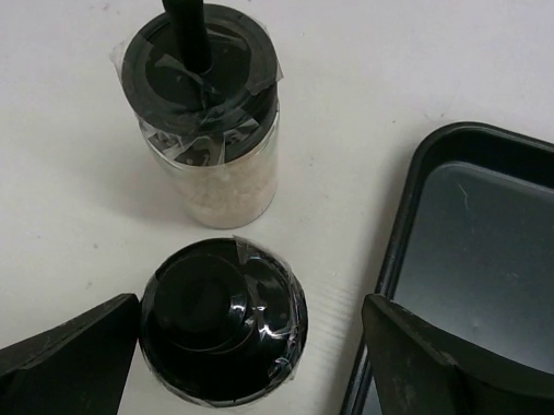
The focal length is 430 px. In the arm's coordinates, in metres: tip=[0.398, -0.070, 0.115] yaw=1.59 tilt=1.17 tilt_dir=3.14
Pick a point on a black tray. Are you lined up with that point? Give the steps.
Black tray: pixel (503, 256)
Going straight down, the gripper lands at: (249, 304)
Offset right in the picture: about 0.155 m
Offset up in the picture: about 0.047 m
Picture right, in the arm's axes = (cos(yaw), sin(yaw)) = (cos(1.59), sin(1.59)) = (-0.019, 1.000)
Picture up, in the arm's axes = (-sin(yaw), cos(yaw)) = (-1.000, -0.019)
Move = offset right * picture right + offset up * picture up = 0.155 * (-0.019, 1.000) + 0.047 * (-1.000, -0.019) = (-0.050, 0.154) m
Target = tip + move = (0.398, -0.070) + (-0.050, 0.154) = (0.348, 0.084) m
Distance to move = sqrt((-0.050)^2 + 0.154^2) = 0.162 m
Lined up (within 0.02 m)? 0.162 >= 0.02, so no
